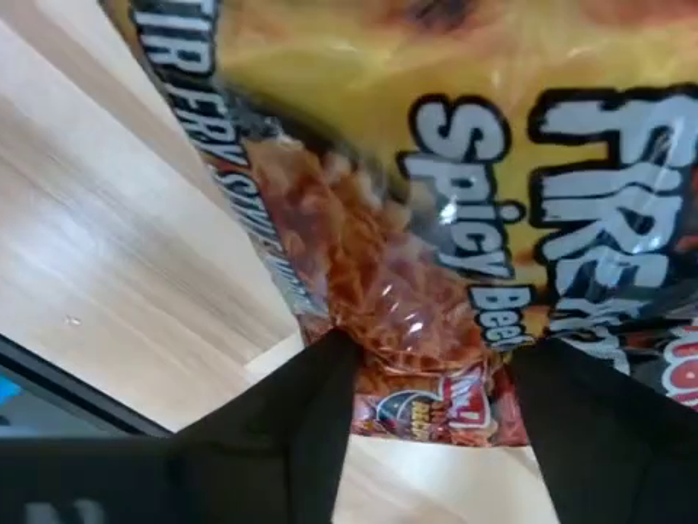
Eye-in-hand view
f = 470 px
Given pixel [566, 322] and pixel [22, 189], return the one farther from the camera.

pixel [22, 189]

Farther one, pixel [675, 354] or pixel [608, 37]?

pixel [675, 354]

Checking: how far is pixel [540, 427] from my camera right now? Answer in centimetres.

8.7 cm

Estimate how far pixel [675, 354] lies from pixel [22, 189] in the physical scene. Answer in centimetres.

15.5 cm

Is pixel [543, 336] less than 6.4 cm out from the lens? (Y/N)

N

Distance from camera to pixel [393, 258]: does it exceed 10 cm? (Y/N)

N

